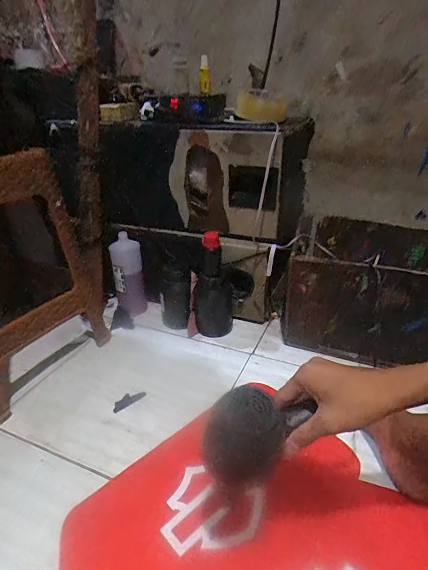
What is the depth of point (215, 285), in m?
0.92
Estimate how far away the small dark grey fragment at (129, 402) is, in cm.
77.9
